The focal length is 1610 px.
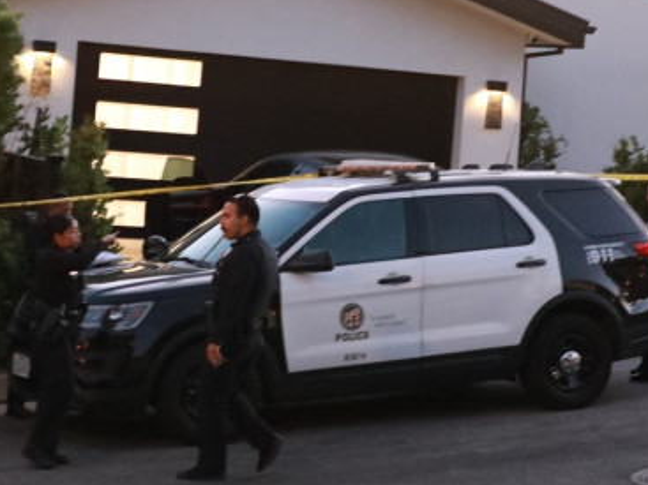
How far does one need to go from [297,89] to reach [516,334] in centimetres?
897

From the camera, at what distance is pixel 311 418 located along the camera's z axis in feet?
38.2

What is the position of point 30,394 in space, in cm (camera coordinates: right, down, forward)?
(-197, 102, 1081)

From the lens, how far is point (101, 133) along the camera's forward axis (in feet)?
49.3

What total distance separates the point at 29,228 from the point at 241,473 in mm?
2905

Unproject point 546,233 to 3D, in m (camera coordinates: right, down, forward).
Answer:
(1.62, -0.06, 11.82)

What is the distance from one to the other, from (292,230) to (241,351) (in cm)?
179

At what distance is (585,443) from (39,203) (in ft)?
15.3

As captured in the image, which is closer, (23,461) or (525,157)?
(23,461)

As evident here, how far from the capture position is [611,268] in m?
12.0

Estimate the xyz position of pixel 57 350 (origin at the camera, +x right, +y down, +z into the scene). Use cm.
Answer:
(-163, 66, 986)

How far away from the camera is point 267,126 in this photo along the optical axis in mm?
19975

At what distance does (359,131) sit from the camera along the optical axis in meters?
20.5

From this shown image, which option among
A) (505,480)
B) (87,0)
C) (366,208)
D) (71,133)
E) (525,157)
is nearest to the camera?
(505,480)

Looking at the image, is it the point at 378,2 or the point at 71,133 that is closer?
the point at 71,133

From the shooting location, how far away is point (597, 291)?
11.9m

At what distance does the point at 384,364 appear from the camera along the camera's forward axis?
11091 mm

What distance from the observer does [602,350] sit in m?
12.0

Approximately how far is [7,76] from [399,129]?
813 centimetres

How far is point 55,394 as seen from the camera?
32.3 ft

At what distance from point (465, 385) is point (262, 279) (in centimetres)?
310

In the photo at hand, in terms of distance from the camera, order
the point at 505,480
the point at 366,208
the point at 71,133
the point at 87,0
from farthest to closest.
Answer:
1. the point at 87,0
2. the point at 71,133
3. the point at 366,208
4. the point at 505,480

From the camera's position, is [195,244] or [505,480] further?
[195,244]
